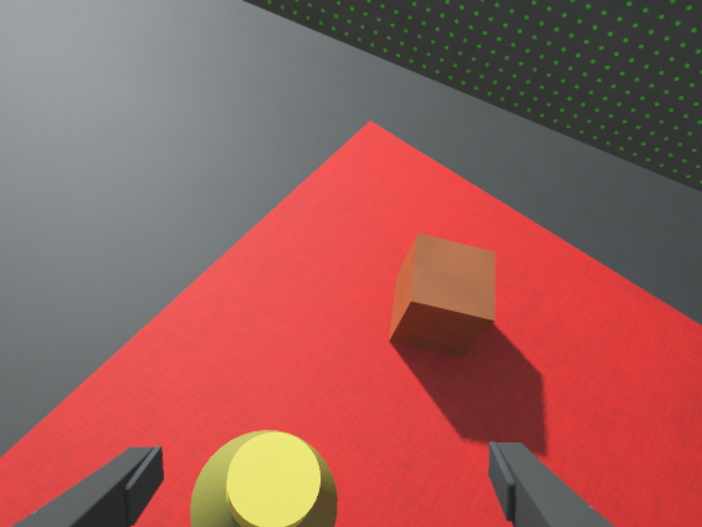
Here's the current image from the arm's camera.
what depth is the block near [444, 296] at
Roughly 31.9 centimetres from the viewpoint.

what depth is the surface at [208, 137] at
Roughly 41.9 centimetres from the viewpoint.

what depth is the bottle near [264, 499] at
Roughly 18.4 centimetres from the viewpoint.

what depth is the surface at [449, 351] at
Roughly 35.1 centimetres from the viewpoint.

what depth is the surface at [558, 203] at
Roughly 45.5 centimetres from the viewpoint.

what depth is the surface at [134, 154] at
Roughly 39.7 centimetres from the viewpoint.

